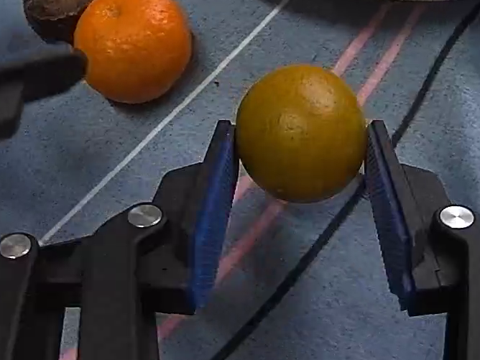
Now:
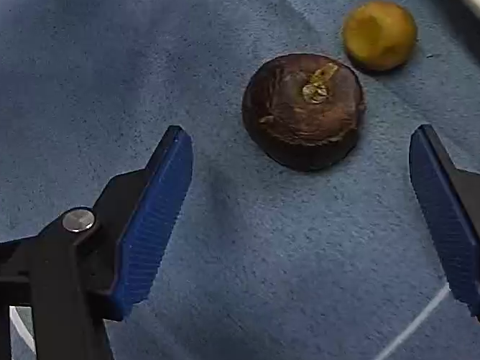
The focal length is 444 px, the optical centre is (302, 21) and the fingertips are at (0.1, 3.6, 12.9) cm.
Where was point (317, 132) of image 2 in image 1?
[59, 9]
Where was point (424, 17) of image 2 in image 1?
out of view
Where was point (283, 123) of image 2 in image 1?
[39, 5]
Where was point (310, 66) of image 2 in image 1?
out of view
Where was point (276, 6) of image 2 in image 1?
out of view
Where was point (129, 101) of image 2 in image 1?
out of view
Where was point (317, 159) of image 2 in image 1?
[62, 31]
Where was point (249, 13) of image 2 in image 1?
out of view
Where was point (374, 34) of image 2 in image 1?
out of view
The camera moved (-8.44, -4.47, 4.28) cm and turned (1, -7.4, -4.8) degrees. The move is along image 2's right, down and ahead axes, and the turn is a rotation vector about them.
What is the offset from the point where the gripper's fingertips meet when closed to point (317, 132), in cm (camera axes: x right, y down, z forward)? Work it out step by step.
In image 1: (59, 9)
Lens distortion: too large to triangulate
Depth by eye: about 13.6 cm
Right of the camera = (x - centre x) * depth / focal length = (317 - 302) * 13.6 / 444 = 0.5 cm
Down from the camera = (y - centre y) * depth / focal length = (132 - 21) * 13.6 / 444 = 3.4 cm
From the fingertips = (right, down, depth) - fingertips = (0.5, 3.4, 13.6) - (0.1, 3.6, 12.9) = (0.4, -0.2, 0.7) cm
If I closed now, would that point be between the fingertips? maybe
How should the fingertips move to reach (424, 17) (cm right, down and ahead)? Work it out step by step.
In image 1: out of view, so can't triangulate
Depth by eye: about 18.6 cm
Right of the camera = (x - centre x) * depth / focal length = (424 - 302) * 18.6 / 444 = 5.1 cm
Down from the camera = (y - centre y) * depth / focal length = (17 - 21) * 18.6 / 444 = -0.2 cm
From the fingertips = (right, down, depth) - fingertips = (5.1, -0.2, 18.6) - (0.1, 3.6, 12.9) = (5.0, -3.8, 5.7) cm
If I closed now, would that point be between the fingertips? no
